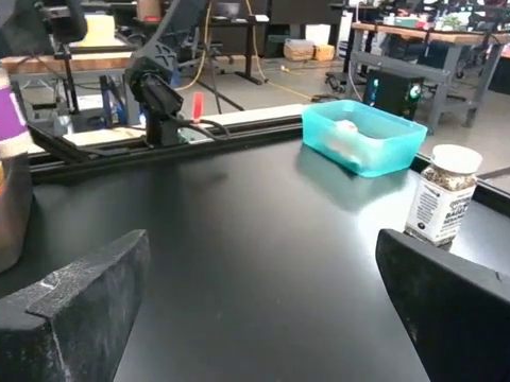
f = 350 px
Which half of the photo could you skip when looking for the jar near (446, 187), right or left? left
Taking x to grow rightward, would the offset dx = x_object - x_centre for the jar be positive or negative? positive
